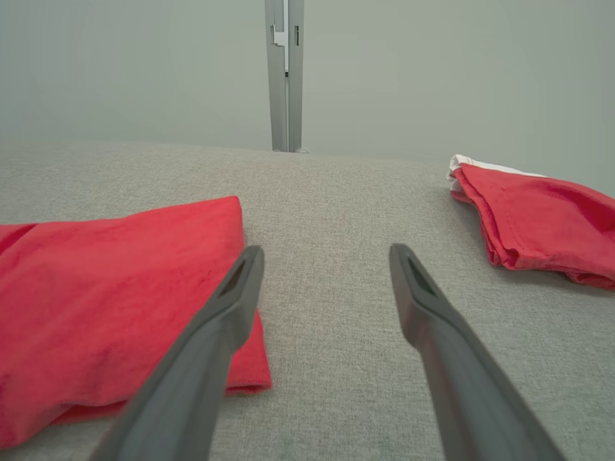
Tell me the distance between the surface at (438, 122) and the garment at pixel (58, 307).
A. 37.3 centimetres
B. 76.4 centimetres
B
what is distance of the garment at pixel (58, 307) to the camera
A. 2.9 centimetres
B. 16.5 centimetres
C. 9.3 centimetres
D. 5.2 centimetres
B
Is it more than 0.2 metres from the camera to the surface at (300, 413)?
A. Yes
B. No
B
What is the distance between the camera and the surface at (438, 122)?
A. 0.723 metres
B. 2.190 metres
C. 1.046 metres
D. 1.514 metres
A
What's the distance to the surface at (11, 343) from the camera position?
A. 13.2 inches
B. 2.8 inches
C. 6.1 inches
C
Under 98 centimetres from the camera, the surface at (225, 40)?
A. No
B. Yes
B
